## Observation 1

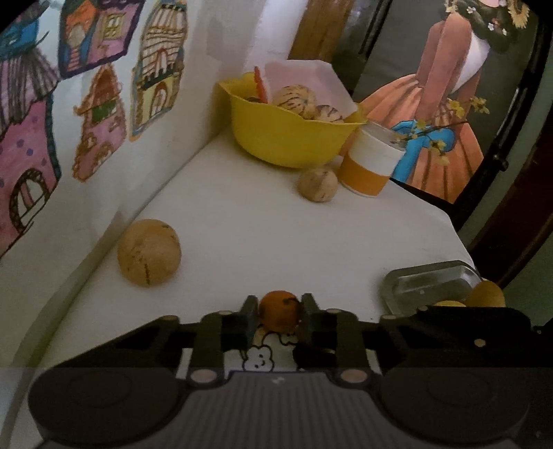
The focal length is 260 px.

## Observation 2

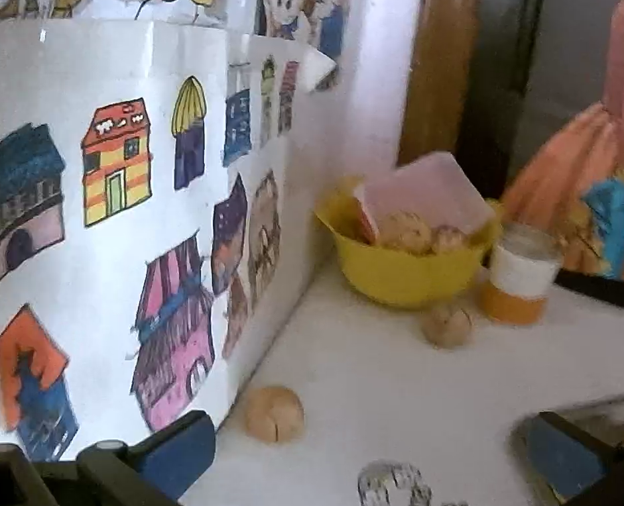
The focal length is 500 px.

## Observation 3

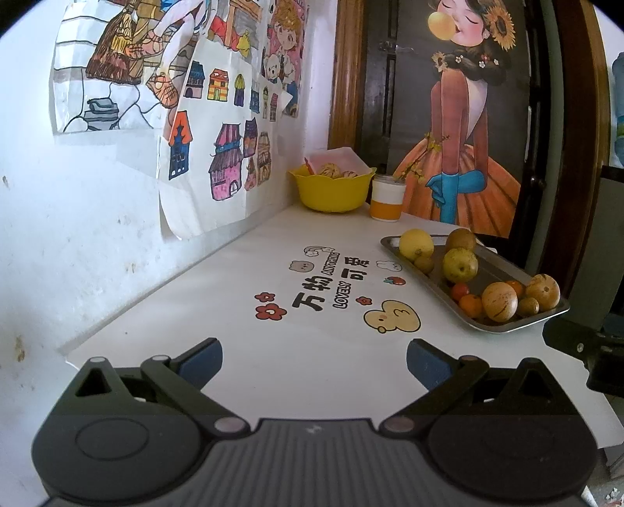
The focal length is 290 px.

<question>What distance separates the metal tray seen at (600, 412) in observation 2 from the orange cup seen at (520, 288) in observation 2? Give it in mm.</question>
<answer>That's roughly 172 millimeters.</answer>
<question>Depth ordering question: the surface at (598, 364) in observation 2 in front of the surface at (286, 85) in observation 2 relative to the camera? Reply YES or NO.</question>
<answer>NO</answer>
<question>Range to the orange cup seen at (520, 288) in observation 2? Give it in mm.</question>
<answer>513 millimeters from the camera.</answer>
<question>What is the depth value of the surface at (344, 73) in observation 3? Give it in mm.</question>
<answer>I'd estimate 665 millimeters.</answer>
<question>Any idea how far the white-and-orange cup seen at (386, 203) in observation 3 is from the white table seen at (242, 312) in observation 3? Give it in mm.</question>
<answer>Just about 488 millimeters.</answer>
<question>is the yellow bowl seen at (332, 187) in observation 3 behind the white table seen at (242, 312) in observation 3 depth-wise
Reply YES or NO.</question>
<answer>YES</answer>
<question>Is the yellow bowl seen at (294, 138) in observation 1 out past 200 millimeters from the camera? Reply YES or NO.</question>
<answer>YES</answer>
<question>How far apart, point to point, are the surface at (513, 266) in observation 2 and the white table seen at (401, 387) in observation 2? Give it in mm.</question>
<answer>approx 192 millimeters</answer>
